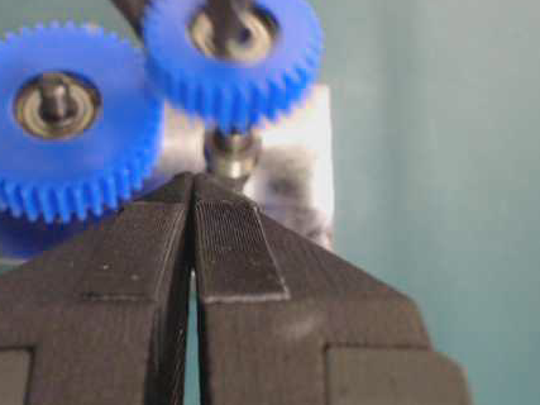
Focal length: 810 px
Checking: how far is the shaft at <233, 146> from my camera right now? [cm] 28.9
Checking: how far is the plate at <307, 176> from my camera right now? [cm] 32.7
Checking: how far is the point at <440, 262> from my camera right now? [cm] 33.9
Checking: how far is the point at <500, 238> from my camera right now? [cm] 34.7
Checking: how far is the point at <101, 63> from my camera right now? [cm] 29.2
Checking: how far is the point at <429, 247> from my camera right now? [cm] 34.1
